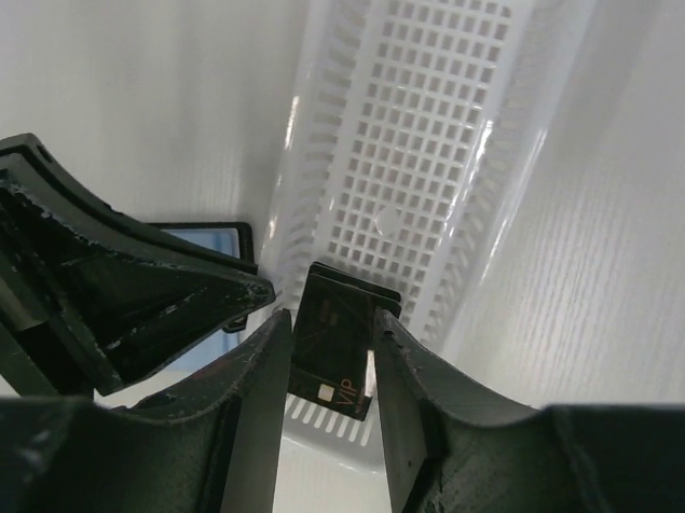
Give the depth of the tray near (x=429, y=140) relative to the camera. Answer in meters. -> Its depth is about 0.230m.
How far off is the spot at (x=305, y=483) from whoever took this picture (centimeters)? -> Estimated at 28.9cm.
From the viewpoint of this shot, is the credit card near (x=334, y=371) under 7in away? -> no
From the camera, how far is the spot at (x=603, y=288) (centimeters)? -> Close to 21.8cm.
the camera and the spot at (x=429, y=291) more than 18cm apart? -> yes
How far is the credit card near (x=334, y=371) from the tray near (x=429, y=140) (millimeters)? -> My estimate is 145mm.
